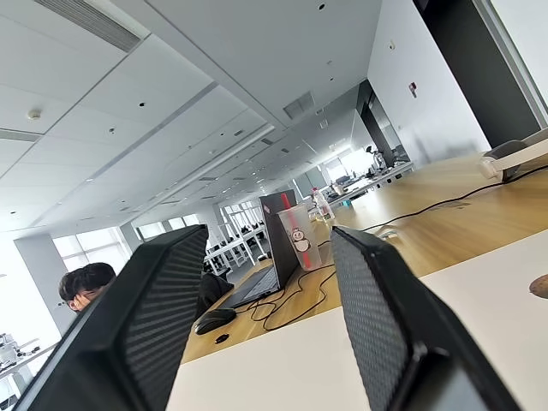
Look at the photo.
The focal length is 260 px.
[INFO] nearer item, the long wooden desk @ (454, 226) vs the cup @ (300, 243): the long wooden desk
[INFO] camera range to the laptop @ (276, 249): 655 millimetres
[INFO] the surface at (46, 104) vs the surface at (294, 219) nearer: the surface at (294, 219)
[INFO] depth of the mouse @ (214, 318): 626 millimetres
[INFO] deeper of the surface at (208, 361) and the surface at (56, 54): the surface at (56, 54)
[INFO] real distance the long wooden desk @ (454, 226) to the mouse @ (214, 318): 551 millimetres
